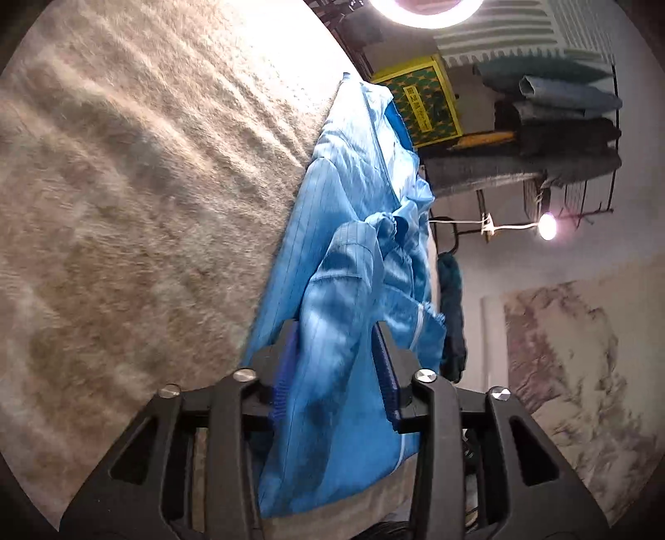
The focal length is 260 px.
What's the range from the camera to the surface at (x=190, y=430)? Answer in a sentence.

The camera sees the surface at (x=190, y=430) at a depth of 6.0 centimeters.

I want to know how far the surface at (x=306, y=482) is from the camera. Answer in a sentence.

From the lens, the surface at (x=306, y=482) is about 9.3 centimeters away.

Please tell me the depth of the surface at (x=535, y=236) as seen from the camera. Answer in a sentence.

The camera is separated from the surface at (x=535, y=236) by 147.7 centimeters.

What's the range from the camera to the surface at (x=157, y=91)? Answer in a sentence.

The camera depth at the surface at (x=157, y=91) is 8.8 centimeters.

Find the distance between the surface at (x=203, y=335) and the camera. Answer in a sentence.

The surface at (x=203, y=335) has a depth from the camera of 10.5 centimeters.

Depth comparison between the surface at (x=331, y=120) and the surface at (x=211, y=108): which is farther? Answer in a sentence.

Comparing the surface at (x=331, y=120) with the surface at (x=211, y=108), the object at greater depth is the surface at (x=331, y=120).

